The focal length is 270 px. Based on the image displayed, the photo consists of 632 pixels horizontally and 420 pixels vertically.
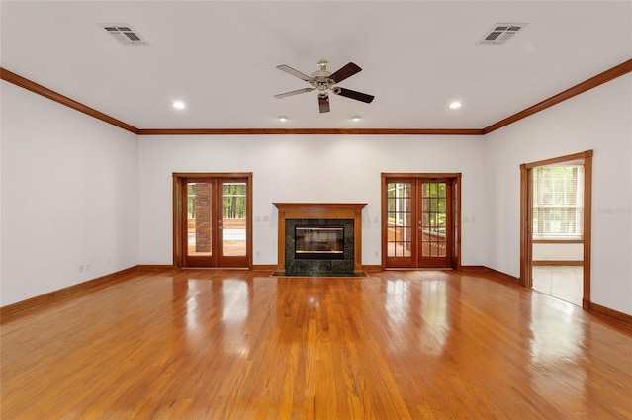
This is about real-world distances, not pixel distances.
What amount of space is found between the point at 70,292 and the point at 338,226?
474 centimetres

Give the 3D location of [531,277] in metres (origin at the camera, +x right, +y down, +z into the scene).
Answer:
(3.80, 1.18, 4.81)

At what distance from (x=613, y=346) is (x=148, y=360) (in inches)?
171

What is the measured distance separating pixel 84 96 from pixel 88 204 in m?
1.77

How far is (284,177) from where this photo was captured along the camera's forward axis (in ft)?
19.7

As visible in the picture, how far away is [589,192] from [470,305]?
2.21 m

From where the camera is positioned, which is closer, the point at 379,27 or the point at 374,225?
the point at 379,27

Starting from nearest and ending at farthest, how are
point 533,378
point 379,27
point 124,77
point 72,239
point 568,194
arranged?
point 533,378 → point 379,27 → point 124,77 → point 72,239 → point 568,194

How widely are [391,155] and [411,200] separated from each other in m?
1.11

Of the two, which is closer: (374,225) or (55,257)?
(55,257)

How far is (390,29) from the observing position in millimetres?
2599

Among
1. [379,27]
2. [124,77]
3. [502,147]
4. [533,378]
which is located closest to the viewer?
[533,378]

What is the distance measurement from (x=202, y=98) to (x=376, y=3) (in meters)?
3.05

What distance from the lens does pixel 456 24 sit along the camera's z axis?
2535 millimetres

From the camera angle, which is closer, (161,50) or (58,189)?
(161,50)

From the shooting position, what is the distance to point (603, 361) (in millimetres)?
2382

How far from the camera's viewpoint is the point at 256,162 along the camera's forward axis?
6.02m

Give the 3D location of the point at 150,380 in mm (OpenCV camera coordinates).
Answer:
(-1262, 1309, 2096)

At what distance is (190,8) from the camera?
7.72 feet

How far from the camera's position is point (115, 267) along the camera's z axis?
534 cm

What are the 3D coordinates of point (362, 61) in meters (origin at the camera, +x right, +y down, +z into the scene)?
(0.54, -1.72, 3.18)

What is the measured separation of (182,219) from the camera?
6.16 metres

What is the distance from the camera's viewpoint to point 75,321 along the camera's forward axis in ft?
10.7
